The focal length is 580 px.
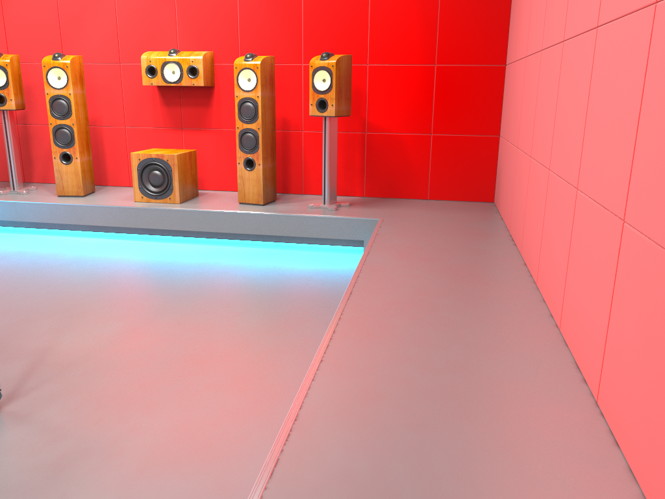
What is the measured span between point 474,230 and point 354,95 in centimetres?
153

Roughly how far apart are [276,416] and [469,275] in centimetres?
115

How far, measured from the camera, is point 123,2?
450cm

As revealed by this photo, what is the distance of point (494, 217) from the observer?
3.88 m

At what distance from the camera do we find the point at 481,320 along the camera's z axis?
2.11 meters

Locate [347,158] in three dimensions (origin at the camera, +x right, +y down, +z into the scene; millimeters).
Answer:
(119, -709, 4509)

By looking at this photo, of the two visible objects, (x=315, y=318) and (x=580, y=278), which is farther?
(x=315, y=318)

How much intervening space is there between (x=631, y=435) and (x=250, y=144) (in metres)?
3.26

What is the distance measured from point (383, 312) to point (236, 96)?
2412 millimetres

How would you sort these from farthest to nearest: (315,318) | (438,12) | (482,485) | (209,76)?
(209,76) → (438,12) → (315,318) → (482,485)

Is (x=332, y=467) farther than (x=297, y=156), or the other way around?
(x=297, y=156)

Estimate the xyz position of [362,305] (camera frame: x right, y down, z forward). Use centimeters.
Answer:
(11, 22, 224)

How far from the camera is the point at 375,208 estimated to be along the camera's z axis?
4134 millimetres

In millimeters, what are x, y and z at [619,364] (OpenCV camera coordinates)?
(691, 276, 1388)

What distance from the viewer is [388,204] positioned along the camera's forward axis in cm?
426

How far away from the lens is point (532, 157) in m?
2.80

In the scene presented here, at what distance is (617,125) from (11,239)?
4.04m

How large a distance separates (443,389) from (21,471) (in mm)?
1218

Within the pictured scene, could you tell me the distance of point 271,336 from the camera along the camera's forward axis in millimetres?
2553

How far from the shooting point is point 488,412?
150 centimetres

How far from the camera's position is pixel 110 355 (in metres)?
2.36

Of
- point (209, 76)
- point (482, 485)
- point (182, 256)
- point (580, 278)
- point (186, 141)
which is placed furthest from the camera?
point (186, 141)

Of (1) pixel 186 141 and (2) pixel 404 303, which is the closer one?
(2) pixel 404 303
